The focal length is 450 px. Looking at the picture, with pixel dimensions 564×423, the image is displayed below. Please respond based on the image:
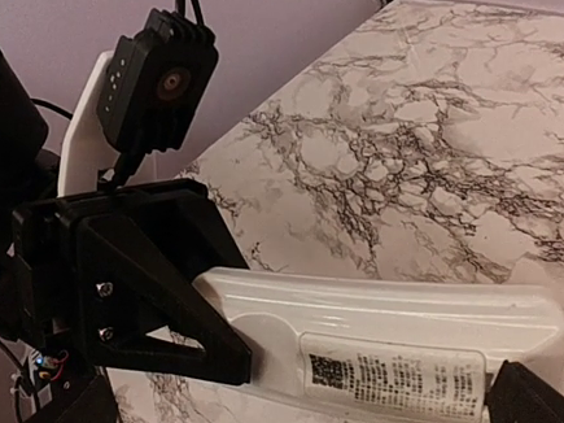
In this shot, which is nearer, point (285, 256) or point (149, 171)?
point (149, 171)

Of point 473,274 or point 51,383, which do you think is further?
point 51,383

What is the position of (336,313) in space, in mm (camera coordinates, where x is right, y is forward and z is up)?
(16, 129, -30)

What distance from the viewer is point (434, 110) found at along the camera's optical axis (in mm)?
475

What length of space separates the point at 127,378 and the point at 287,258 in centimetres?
21.3

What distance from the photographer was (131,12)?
0.591 meters

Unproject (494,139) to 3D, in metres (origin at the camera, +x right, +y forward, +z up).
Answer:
(0.210, 0.403, 0.068)

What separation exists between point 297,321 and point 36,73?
597 millimetres

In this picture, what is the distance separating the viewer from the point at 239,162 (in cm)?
59.9

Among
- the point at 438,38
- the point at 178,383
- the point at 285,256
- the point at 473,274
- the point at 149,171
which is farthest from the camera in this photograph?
the point at 438,38

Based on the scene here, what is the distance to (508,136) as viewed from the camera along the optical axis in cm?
39.5

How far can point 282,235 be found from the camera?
46.5 centimetres

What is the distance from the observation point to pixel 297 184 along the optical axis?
50.8cm

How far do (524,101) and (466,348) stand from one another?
0.400 metres

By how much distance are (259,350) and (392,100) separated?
0.445 meters

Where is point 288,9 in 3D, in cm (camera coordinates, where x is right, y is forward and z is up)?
(1.0, 71.6, 34.6)

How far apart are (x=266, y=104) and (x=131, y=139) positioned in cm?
52.6

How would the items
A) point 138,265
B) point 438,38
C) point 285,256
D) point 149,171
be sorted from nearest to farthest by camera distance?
point 138,265, point 149,171, point 285,256, point 438,38

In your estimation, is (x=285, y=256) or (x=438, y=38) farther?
(x=438, y=38)

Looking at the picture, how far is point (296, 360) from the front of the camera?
0.137 metres

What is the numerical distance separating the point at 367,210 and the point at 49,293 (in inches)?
12.58

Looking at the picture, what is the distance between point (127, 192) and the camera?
19.1cm

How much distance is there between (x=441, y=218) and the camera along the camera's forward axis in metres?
0.377
